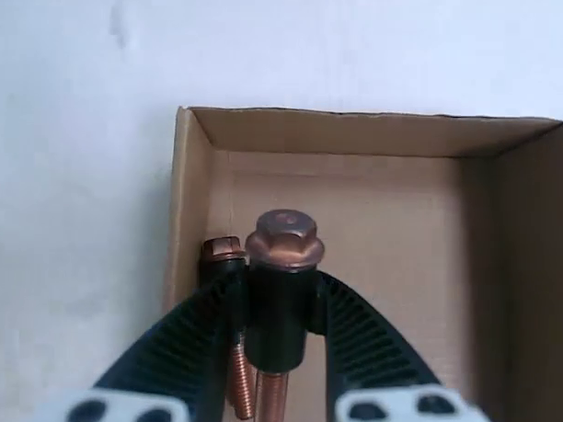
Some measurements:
Q: What's the distance to the cardboard box seen at (376, 138) from the camera position?
A. 89 mm
B. 185 mm
C. 383 mm
D. 43 mm
A: B
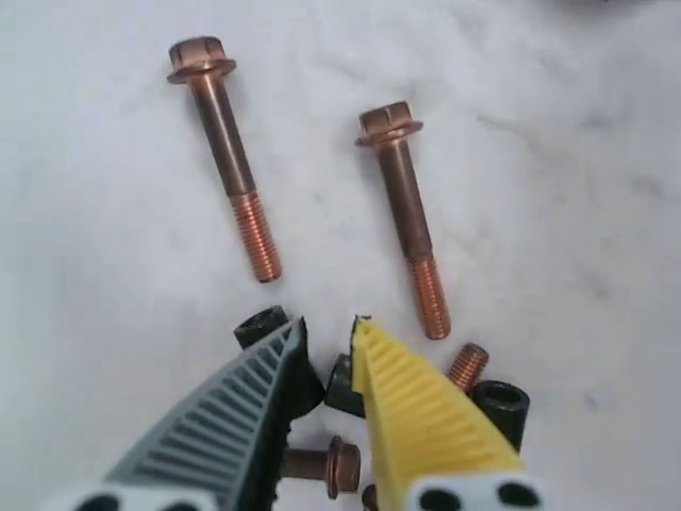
Q: What's the distance to pixel (177, 254) from the camera position?
A. 42 mm
B. 383 mm
C. 183 mm
D. 87 mm
A: C
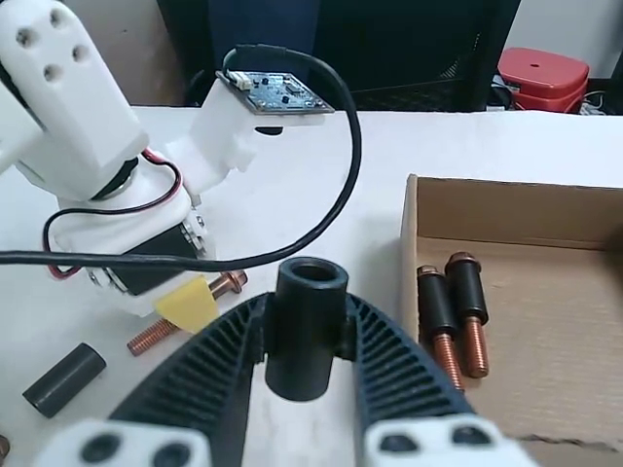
Q: What's the distance to pixel (578, 97) from the camera position?
A. 1806 mm
B. 1149 mm
A: A
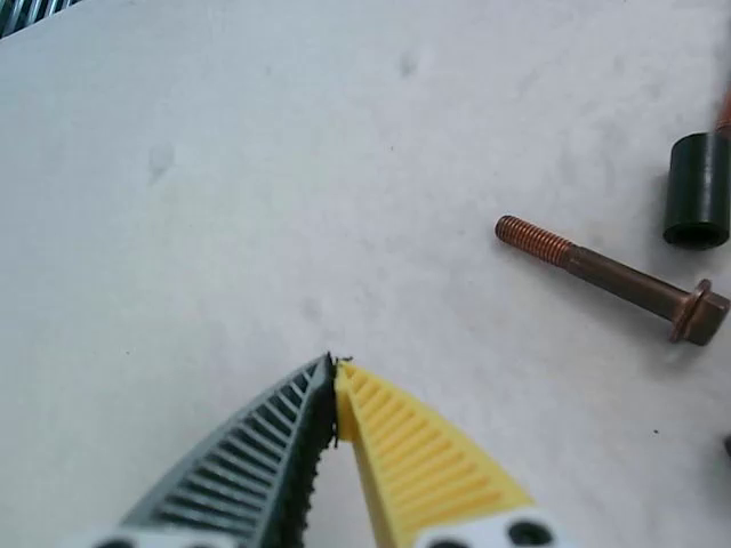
Q: What's the distance to the bolt seen at (612, 279) from the camera position?
A. 91 mm
B. 169 mm
C. 49 mm
A: B
